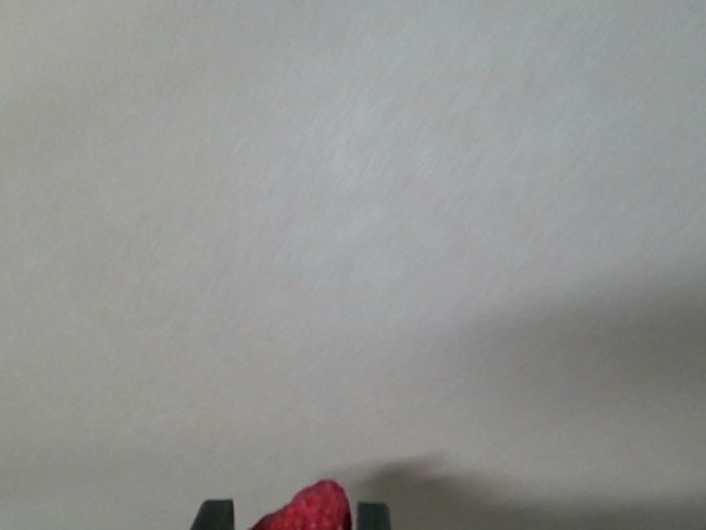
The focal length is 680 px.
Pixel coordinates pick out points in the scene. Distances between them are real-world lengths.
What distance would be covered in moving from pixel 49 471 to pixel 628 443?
185mm

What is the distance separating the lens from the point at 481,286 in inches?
6.90

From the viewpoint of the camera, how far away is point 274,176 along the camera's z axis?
0.634 ft

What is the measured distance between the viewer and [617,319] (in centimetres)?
16.5

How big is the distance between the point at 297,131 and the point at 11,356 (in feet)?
0.425

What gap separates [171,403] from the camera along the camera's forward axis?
20.8cm

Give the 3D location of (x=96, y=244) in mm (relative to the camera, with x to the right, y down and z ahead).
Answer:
(-82, -6, 215)

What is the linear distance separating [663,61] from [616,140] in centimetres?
2.0

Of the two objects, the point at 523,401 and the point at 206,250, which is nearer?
the point at 523,401

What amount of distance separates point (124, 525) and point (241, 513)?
0.148 ft

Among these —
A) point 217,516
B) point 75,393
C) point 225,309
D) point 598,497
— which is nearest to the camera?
point 217,516

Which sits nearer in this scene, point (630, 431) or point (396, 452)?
point (630, 431)

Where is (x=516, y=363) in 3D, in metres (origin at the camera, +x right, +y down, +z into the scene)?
(0.042, 0.025, 0.173)

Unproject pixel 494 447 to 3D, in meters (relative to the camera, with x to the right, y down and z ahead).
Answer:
(0.037, 0.048, 0.176)

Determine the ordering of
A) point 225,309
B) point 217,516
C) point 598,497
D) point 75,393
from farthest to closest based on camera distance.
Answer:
point 75,393 > point 225,309 > point 598,497 > point 217,516

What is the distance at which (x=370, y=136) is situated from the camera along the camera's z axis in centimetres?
18.4

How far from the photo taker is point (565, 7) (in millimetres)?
166

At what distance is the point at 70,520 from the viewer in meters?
0.224

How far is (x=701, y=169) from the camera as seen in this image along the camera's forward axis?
0.157m

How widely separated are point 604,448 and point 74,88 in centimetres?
18.9

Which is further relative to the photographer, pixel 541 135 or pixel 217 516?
pixel 541 135

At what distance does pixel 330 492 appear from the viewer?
146 mm

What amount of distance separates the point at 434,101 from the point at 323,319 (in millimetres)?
66
